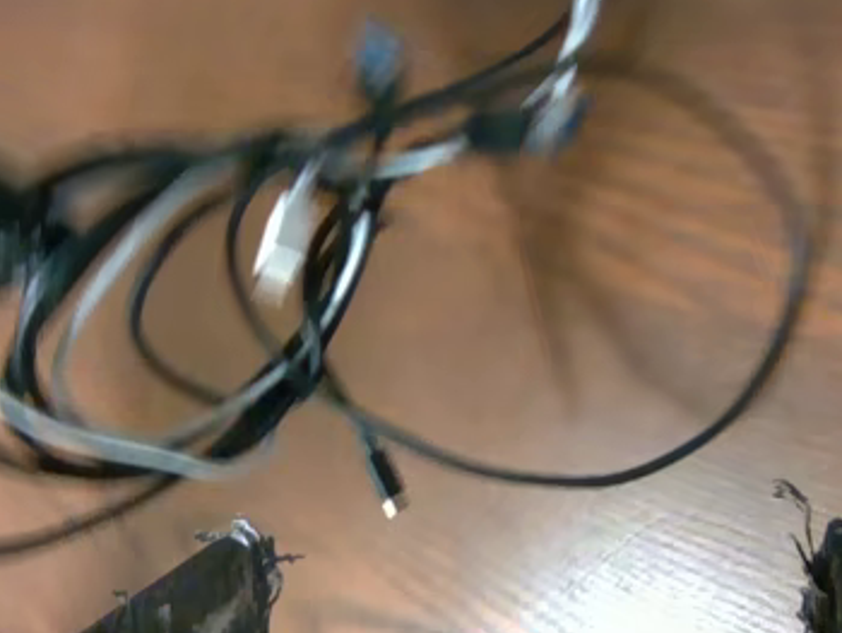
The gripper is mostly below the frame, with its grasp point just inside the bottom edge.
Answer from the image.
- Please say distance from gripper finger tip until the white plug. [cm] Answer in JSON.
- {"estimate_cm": 12.4}
